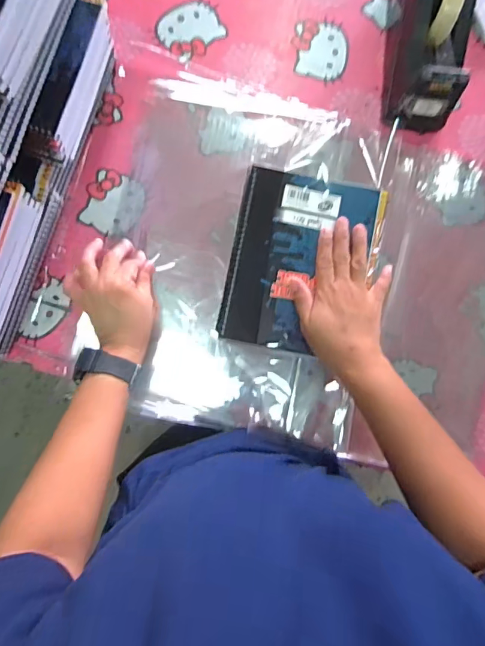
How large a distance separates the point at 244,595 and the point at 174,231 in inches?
15.65

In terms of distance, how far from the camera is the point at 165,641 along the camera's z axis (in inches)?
14.67

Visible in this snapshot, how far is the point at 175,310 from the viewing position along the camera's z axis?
524 mm

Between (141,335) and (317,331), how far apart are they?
19.2 cm

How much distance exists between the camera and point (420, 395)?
0.521m

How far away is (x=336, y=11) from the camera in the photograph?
564 millimetres

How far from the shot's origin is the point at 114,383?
17.36 inches

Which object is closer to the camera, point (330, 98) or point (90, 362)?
point (90, 362)

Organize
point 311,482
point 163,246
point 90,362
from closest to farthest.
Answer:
point 311,482 → point 90,362 → point 163,246

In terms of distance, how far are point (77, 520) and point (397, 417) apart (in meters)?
0.299

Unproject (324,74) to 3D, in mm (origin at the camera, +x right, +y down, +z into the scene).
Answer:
(107, -322, 556)

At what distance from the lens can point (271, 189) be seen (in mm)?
480

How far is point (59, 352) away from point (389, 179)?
45.1 cm

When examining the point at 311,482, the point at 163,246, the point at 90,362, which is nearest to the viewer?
the point at 311,482

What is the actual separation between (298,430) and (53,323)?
0.319 meters

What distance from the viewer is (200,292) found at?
52.8 cm

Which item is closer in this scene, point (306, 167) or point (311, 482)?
point (311, 482)

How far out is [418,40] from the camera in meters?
0.491

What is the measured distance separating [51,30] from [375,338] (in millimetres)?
434

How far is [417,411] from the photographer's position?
0.401m

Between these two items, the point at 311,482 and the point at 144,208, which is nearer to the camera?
the point at 311,482

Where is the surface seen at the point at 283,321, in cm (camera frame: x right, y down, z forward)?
(4.5, -0.2, 46.9)

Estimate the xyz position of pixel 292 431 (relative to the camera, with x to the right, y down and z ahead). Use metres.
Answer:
(0.060, 0.128, 0.515)
